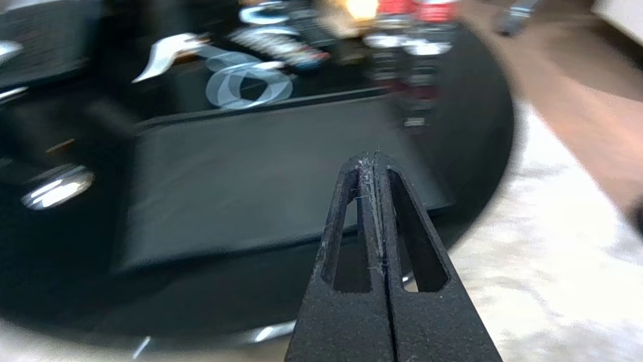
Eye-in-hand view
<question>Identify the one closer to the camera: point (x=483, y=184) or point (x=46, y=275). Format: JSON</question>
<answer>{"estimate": "point (x=46, y=275)"}</answer>
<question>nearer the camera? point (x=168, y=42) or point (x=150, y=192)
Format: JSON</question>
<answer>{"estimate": "point (x=150, y=192)"}</answer>
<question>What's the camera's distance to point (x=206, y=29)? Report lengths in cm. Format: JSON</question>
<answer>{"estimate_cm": 82.5}</answer>
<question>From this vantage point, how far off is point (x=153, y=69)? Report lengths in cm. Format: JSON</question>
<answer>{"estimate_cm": 72.7}</answer>
